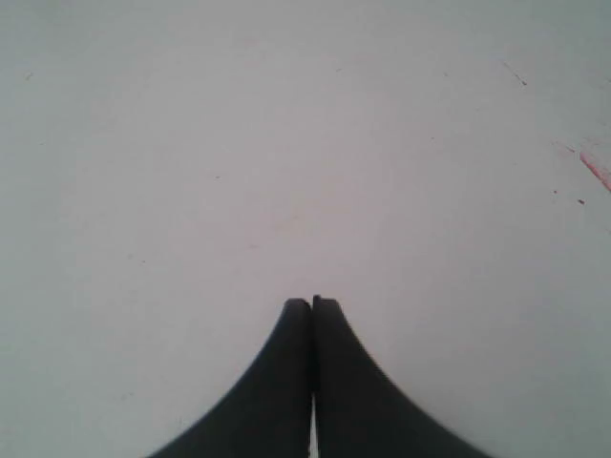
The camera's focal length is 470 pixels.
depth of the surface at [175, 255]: 264 mm
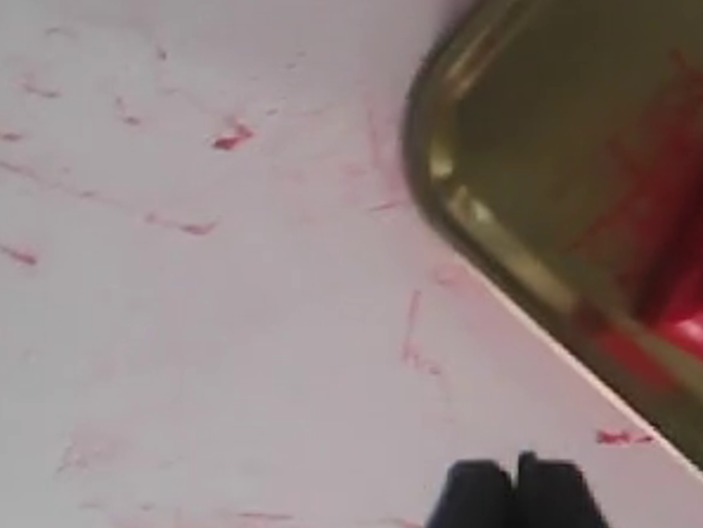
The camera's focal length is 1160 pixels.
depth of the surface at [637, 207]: 214 mm
